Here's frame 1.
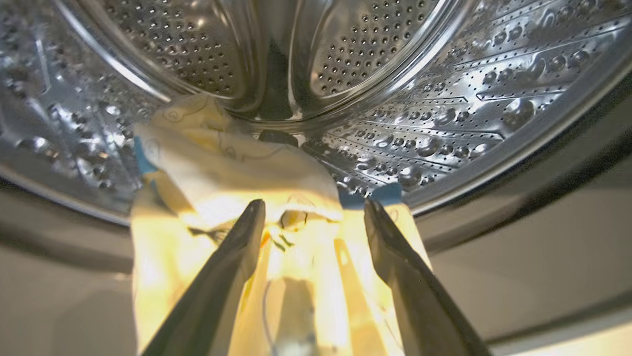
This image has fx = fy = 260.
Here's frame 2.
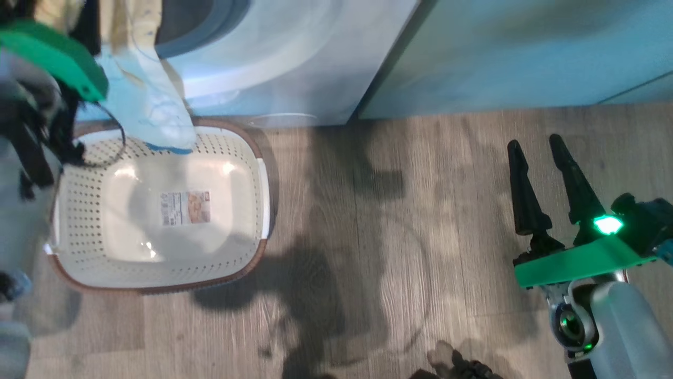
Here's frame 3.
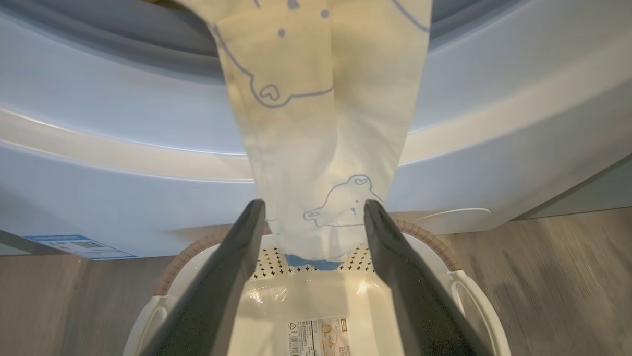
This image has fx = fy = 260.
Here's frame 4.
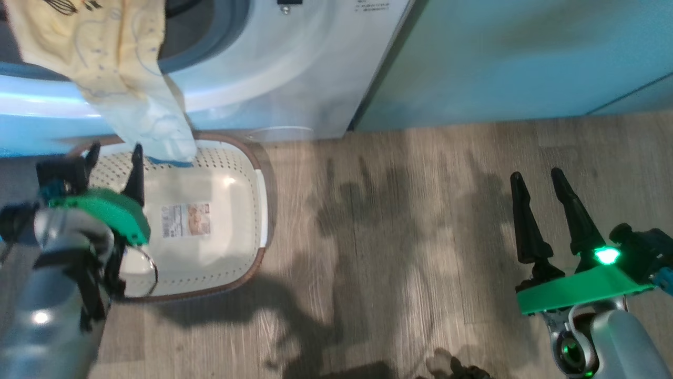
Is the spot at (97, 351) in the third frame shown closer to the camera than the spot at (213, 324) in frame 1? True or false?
false
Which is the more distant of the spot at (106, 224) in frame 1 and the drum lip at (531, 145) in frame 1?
the spot at (106, 224) in frame 1
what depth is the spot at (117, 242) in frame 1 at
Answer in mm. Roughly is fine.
about 142 mm
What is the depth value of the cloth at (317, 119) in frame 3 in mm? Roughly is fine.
about 139 mm
